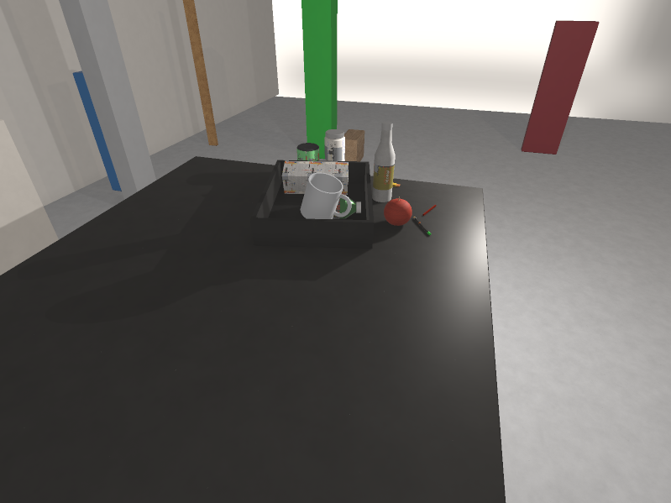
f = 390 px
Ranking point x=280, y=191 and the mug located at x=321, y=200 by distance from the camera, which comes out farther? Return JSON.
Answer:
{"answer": "point x=280, y=191"}
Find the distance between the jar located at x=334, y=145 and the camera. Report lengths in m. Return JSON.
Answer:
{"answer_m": 1.27}
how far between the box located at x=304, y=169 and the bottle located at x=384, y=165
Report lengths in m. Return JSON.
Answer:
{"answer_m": 0.25}
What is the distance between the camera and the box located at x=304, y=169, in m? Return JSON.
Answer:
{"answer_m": 1.20}
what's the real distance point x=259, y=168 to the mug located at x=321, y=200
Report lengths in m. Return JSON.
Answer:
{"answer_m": 0.56}
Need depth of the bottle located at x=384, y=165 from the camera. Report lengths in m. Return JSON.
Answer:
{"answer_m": 1.13}
